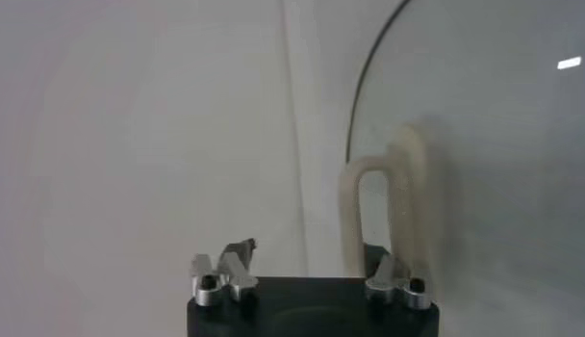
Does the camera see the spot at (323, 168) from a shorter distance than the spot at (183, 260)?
Yes.
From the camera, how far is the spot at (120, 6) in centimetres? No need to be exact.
Maybe 47 cm.
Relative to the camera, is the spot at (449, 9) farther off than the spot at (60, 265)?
No.
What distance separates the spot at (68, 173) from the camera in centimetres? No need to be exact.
Maybe 46 cm.
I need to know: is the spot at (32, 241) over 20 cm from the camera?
Yes.
